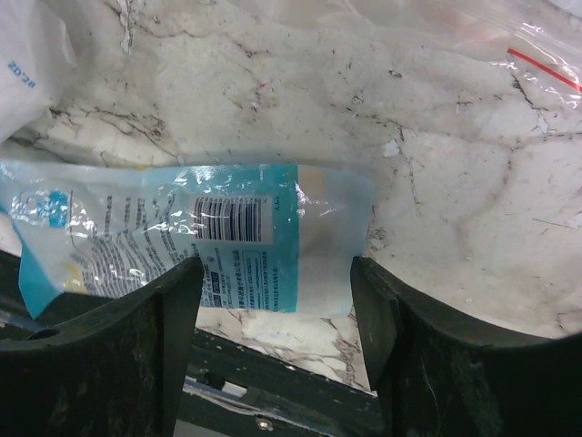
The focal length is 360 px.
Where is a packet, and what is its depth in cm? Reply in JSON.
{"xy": [275, 232], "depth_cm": 13.8}
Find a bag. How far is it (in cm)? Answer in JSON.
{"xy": [37, 56], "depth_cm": 10.8}
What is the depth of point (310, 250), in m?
0.145
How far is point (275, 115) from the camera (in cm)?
12.9
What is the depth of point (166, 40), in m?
0.118
